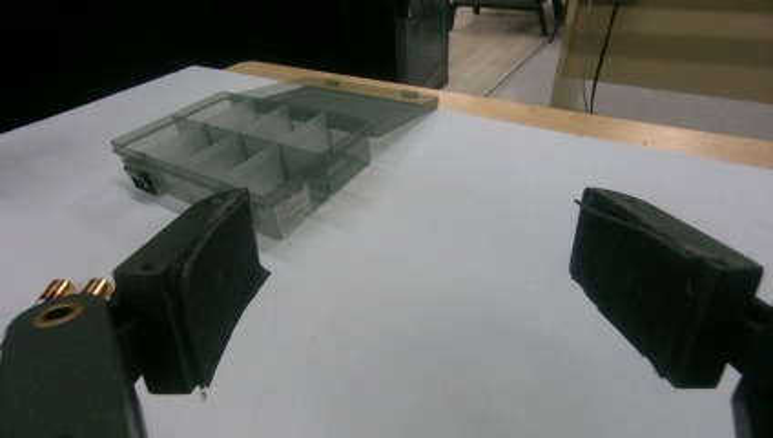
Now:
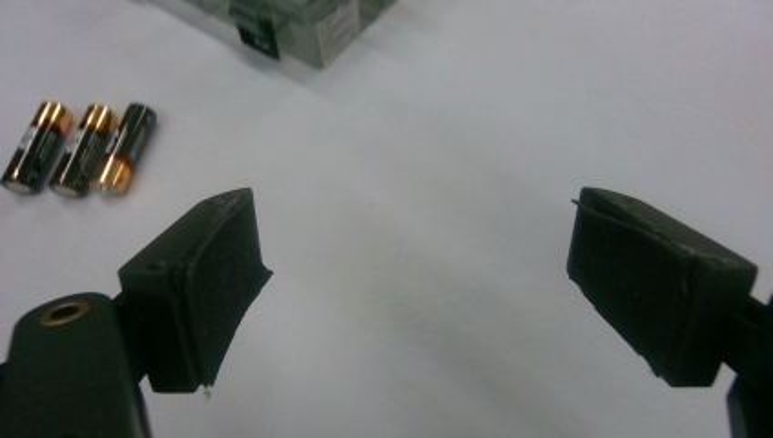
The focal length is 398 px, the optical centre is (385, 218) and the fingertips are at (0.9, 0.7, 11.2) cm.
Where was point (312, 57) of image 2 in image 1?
[273, 231]
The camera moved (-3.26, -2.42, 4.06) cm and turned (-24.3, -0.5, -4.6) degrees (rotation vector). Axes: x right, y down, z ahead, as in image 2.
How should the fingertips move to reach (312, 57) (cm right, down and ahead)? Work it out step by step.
Same point in image 1: (273, 231)
Lens distortion: small
Corrected for the turn = (273, 231) rotated by (24.3, 0.5, 4.6) degrees = (274, 44)
Disparity in x = 274 − 312 = -38 px
Pixels from centre = 274 − 385 = -111 px
Depth = (focal length × move right − pixels from centre × move ahead) ÷ disparity = (398 × (-3.26) − (-111) × 4.06) ÷ (-38) = (-1297.48 − (-450.66)) ÷ (-38) = -846.82 ÷ (-38) = 22.3 cm
Right of the camera = (x − centre x) × depth ÷ focal length = (312 − 385) × 22.3 ÷ 398 = -4.1 cm
Down from the camera = (y − centre y) × depth ÷ focal length = (57 − 218) × 22.3 ÷ 398 = -9.0 cm
Offset = (right, down, depth) − fingertips = (-4.1, -9.0, 22.3) − (0.9, 0.7, 11.2) = (-5.0, -9.7, 11.1) cm
Between the fingers? no
